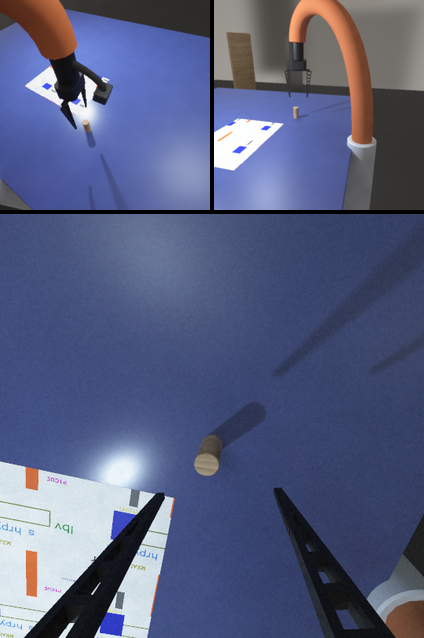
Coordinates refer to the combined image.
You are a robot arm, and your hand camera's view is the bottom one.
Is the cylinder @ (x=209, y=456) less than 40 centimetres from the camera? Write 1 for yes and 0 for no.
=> 1
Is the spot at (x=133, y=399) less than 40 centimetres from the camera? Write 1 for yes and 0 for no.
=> 1
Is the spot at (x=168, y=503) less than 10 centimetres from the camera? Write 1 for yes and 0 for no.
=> 0
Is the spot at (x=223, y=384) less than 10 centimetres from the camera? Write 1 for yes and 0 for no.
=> 0
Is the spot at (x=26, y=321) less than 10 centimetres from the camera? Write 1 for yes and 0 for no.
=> 0
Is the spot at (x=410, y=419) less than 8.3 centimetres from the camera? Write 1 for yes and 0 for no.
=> 0
